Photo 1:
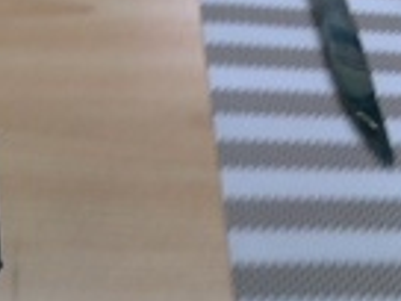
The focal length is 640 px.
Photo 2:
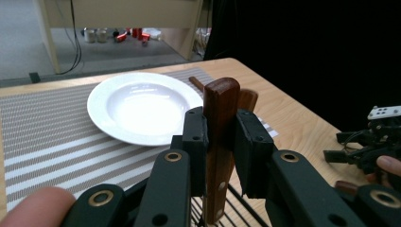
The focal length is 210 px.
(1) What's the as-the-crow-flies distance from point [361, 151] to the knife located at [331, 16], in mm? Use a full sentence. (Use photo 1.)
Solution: The distance separating point [361, 151] and the knife located at [331, 16] is roughly 66 millimetres.
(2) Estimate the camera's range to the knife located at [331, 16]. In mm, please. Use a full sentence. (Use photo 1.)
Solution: The estimated depth of the knife located at [331, 16] from the camera is 261 millimetres.
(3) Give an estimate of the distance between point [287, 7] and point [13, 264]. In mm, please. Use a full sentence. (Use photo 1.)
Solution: The distance separating point [287, 7] and point [13, 264] is roughly 152 millimetres.
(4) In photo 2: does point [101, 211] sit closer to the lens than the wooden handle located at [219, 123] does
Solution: Yes.
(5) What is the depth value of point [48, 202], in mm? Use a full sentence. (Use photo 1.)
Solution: The distance from the camera to point [48, 202] is 195 millimetres.
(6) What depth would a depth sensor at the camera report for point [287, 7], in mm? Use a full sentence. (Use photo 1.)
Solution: The z-distance from the camera to point [287, 7] is 265 millimetres.
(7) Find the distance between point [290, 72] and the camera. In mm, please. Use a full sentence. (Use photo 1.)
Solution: Along the camera's viewing axis, point [290, 72] is 243 millimetres out.
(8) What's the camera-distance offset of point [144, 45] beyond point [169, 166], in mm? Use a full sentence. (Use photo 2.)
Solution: From the camera, point [144, 45] is more distant than point [169, 166] by 2119 millimetres.
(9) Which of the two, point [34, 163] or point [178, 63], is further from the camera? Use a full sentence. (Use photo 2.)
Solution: Comparing point [178, 63] and point [34, 163], the more distant object is point [178, 63].
